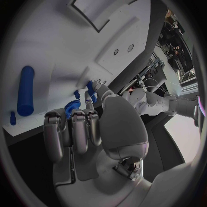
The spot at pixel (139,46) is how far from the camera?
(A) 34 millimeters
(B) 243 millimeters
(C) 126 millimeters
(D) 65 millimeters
(C)
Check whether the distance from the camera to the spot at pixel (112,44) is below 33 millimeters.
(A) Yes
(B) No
(B)
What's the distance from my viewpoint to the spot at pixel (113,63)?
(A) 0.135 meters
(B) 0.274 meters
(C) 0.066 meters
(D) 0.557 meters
(A)
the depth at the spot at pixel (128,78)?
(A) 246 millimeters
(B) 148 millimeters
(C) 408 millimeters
(C)
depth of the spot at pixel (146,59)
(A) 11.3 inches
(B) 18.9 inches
(A)
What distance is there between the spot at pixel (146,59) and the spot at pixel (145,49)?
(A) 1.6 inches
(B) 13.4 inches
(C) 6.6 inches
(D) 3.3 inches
(C)
